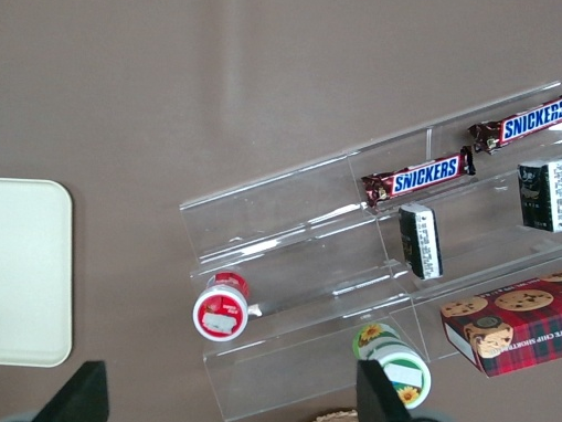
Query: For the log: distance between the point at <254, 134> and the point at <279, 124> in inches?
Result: ~1.4 in
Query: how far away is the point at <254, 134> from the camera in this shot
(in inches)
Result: ~22.6 in
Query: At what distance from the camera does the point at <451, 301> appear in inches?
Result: ~19.3 in
